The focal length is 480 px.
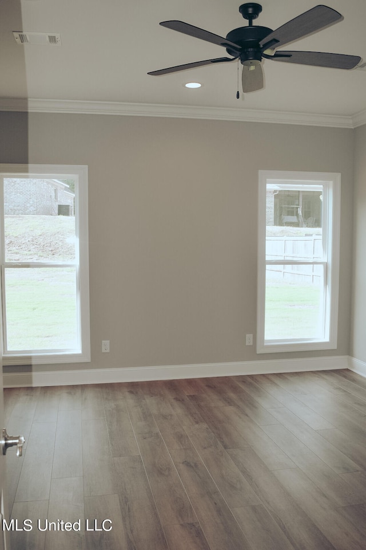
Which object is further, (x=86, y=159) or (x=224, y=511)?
(x=86, y=159)

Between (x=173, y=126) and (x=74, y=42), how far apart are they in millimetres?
1757

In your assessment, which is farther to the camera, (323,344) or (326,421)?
(323,344)

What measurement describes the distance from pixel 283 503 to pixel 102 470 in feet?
3.64

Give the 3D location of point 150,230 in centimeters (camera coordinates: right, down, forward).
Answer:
(-32, -44, 475)

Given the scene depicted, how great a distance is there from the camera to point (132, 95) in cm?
432

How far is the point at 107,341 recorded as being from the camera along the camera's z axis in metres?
4.73

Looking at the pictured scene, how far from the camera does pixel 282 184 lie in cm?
510

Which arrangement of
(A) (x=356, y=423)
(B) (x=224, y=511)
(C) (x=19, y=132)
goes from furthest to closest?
(C) (x=19, y=132), (A) (x=356, y=423), (B) (x=224, y=511)

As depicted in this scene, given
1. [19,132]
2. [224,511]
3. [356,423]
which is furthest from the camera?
[19,132]

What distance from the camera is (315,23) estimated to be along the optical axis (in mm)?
1956

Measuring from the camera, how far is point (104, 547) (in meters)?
2.25

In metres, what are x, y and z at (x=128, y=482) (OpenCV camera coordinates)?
(-0.32, 1.22, 2.85)

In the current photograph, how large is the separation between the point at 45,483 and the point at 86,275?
7.22 feet

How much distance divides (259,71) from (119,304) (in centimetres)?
282

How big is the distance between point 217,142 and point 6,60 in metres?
2.15

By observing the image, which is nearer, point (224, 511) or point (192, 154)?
point (224, 511)

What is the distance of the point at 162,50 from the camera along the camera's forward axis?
3229mm

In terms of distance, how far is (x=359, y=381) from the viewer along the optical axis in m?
4.85

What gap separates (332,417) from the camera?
3859 mm

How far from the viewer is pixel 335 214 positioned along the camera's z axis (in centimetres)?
516

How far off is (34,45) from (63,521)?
9.34 ft

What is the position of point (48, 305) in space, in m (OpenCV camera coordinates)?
(-1.31, 0.30, 4.69)
